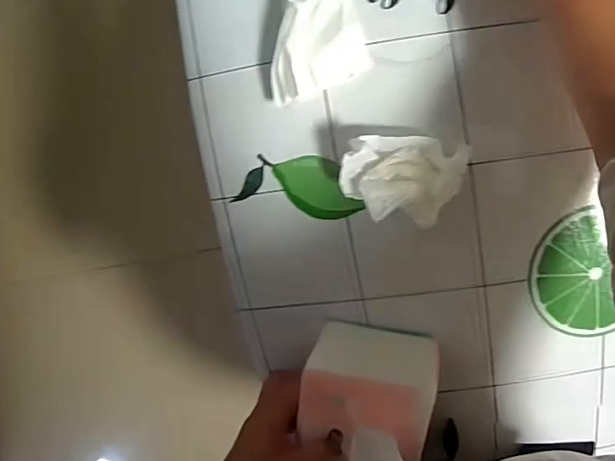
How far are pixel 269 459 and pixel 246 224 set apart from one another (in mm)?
188

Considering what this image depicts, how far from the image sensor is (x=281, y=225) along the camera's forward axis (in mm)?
419

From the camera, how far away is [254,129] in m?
0.403

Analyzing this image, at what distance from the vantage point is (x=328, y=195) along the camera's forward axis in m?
0.406

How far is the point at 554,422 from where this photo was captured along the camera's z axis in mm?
420

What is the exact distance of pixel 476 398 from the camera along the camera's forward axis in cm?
43.3

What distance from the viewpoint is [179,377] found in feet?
6.246

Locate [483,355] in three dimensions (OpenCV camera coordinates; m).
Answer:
(0.146, 0.109, 0.419)

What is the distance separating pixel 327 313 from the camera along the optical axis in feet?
1.435

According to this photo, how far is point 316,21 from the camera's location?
0.353 m

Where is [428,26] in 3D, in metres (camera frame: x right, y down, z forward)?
(0.084, -0.146, 0.347)

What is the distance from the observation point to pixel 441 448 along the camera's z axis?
449 millimetres

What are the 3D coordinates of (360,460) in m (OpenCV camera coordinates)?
(0.033, 0.171, 0.358)
